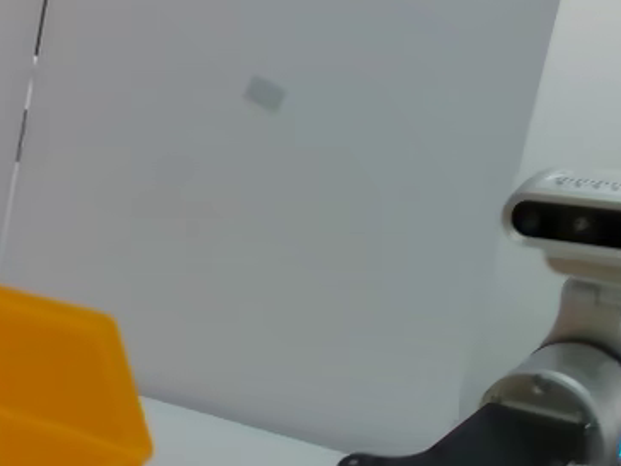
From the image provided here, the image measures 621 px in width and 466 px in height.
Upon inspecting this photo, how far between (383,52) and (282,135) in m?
0.099

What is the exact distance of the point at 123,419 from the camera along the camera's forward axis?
0.495 m

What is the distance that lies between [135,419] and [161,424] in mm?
273

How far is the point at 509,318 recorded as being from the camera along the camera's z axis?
248.4 centimetres

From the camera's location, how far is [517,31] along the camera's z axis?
2.618 feet

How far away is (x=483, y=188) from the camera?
2.636 feet

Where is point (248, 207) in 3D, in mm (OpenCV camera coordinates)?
(-49, -20, 826)

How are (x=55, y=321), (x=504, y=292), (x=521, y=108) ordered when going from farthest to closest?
(x=504, y=292), (x=521, y=108), (x=55, y=321)

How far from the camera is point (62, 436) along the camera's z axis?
498 mm

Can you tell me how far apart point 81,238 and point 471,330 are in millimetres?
322

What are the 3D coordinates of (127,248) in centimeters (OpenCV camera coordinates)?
(-14.9, 1.2, 84.0)

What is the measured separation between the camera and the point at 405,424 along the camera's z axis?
0.809 meters

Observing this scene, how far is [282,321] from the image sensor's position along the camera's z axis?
82.2 centimetres

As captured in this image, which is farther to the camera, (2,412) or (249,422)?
(249,422)

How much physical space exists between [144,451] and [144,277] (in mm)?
356

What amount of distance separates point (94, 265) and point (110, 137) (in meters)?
0.106

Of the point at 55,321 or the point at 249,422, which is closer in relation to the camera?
the point at 55,321

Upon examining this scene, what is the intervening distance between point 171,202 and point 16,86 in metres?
0.158

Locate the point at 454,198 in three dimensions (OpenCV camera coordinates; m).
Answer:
(0.109, -0.026, 0.806)

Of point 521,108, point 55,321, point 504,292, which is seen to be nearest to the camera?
point 55,321

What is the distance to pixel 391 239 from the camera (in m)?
0.811

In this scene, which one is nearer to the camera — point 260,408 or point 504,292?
point 260,408

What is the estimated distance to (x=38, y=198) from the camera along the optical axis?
0.852 meters
